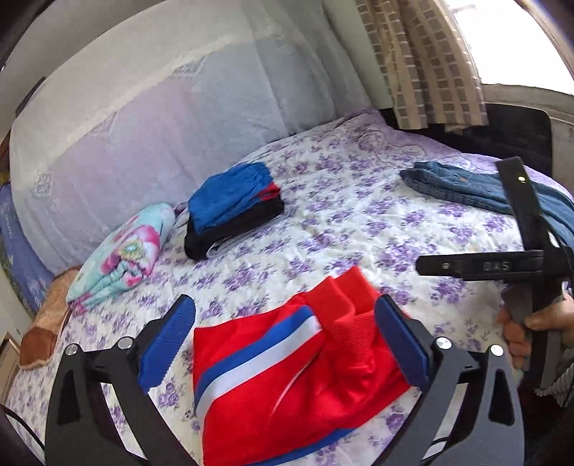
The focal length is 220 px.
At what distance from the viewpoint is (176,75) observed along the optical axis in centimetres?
65.1

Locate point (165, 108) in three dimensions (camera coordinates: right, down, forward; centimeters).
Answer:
(-48.7, -52.0, 69.4)

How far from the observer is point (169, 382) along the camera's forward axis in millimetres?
228

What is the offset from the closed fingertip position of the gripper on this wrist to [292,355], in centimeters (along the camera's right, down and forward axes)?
(0.7, 6.6, 3.7)

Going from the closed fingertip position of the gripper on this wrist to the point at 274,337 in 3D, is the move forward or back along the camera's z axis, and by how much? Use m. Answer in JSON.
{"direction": "forward", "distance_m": 0.055}

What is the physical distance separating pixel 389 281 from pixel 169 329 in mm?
260

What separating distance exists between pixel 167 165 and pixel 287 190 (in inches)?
20.36

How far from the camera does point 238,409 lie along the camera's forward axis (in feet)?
0.426

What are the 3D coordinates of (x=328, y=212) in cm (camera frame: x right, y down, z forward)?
(9.9, -5.4, 49.1)

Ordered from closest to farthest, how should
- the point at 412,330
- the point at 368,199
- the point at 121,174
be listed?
the point at 412,330 → the point at 368,199 → the point at 121,174

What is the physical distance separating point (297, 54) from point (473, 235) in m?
0.941

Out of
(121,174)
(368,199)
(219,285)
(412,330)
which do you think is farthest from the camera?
(121,174)

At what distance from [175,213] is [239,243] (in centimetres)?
51.8

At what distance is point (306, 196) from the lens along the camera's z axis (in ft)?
2.048

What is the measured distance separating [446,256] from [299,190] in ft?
1.848

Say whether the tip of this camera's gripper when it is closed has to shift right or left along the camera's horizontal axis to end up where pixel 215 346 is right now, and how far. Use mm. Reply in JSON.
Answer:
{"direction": "left", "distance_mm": 78}

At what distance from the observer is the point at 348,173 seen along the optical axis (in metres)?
0.672

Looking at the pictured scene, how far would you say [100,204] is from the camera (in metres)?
0.724

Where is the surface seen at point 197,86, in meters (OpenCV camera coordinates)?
(-0.353, -0.604, 0.690)

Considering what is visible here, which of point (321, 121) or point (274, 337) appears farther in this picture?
point (321, 121)

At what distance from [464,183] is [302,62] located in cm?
81.3

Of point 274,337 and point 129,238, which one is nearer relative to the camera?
point 274,337

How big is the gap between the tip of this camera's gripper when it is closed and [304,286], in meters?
0.184

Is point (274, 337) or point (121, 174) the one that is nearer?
point (274, 337)

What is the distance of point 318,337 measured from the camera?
172mm

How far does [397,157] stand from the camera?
24.99 inches

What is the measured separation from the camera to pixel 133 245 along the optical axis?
52.3cm
